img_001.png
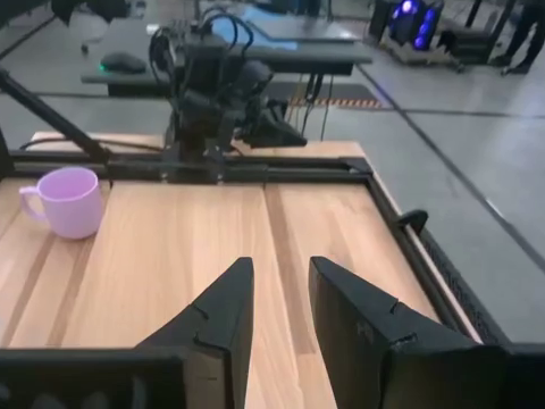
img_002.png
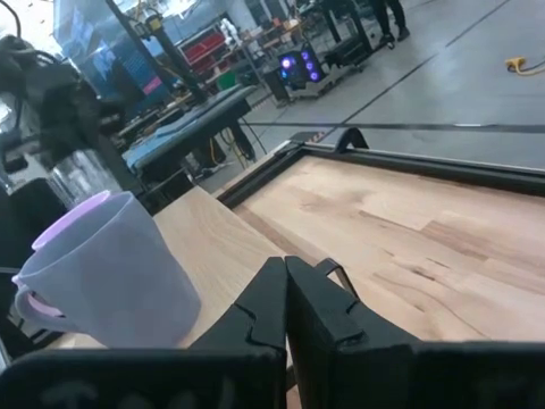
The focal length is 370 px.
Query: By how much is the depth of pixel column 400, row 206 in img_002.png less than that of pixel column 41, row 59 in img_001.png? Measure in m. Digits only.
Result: 2.78
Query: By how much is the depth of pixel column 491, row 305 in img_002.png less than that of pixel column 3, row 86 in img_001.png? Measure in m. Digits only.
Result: 0.23
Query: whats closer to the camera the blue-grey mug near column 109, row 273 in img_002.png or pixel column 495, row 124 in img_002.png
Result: blue-grey mug near column 109, row 273 in img_002.png
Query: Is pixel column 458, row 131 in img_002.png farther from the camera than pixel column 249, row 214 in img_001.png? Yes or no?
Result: Yes
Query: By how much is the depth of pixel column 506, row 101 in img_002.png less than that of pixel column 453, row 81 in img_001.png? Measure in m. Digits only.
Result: 1.70
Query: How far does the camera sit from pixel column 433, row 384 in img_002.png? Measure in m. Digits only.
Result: 0.04
